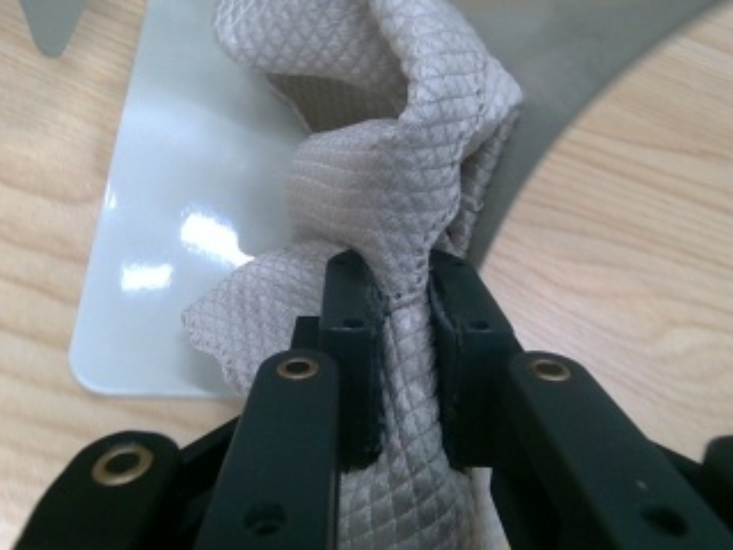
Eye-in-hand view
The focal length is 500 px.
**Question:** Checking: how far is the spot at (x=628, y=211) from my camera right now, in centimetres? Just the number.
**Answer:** 15.5

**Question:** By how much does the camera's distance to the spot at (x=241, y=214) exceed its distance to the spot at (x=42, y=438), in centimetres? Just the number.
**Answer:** 2.9

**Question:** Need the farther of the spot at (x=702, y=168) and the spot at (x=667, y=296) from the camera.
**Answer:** spot at (x=702, y=168)

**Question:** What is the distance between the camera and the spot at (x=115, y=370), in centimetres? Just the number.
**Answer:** 11.1

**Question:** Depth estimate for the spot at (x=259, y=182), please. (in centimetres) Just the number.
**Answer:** 13.6

